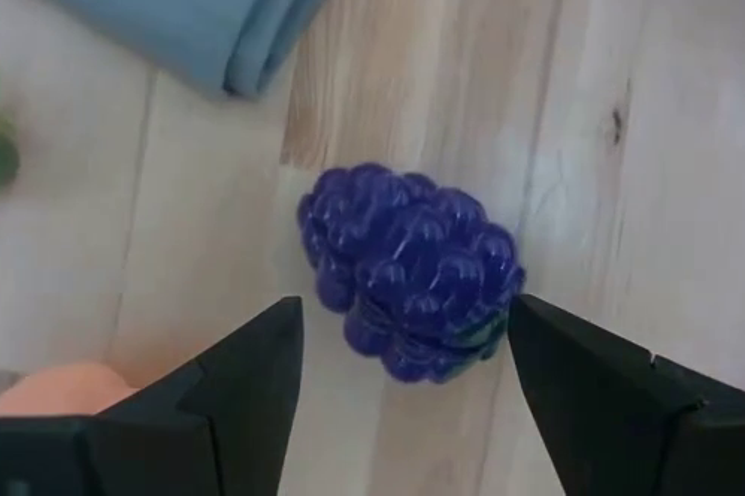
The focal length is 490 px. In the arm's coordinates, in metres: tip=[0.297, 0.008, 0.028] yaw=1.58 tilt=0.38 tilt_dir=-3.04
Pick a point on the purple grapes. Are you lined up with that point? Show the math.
Purple grapes: pixel (412, 274)
Where the gripper would land: (408, 312)
Offset right in the picture ≈ 0.001 m
Offset up in the picture ≈ 0.009 m
Picture right, in the arm's axes = (cos(yaw), sin(yaw)) = (cos(1.58), sin(1.58)) = (-0.009, 1.000)
Picture up, in the arm's axes = (-sin(yaw), cos(yaw)) = (-1.000, -0.009)
Move = offset right × picture right + offset up × picture up = 0.001 × (-0.009, 1.000) + 0.009 × (-1.000, -0.009) = (-0.009, 0.001) m
New position = tip + move = (0.297, 0.008) + (-0.009, 0.001) = (0.288, 0.009) m
Length of the move = √((-0.009)² + 0.001²) = 0.009 m
Lined up (within 0.02 m)? 0.009 < 0.02, so yes
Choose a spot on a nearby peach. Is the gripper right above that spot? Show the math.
Nearby peach: pixel (61, 389)
Where the gripper would land: (408, 312)
Offset right in the picture ≈ -0.093 m
Offset up in the picture ≈ -0.024 m
Picture right, in the arm's axes = (cos(yaw), sin(yaw)) = (cos(1.58), sin(1.58)) = (-0.009, 1.000)
Picture up, in the arm's axes = (-sin(yaw), cos(yaw)) = (-1.000, -0.009)
Move = offset right × picture right + offset up × picture up = -0.093 × (-0.009, 1.000) + (-0.024) × (-1.000, -0.009) = (0.025, -0.093) m
New position = tip + move = (0.297, 0.008) + (0.025, -0.093) = (0.322, -0.085) m
Length of the move = √(0.025² + (-0.093)²) = 0.096 m
Lined up (within 0.02 m)? 0.096 ≥ 0.02, so no
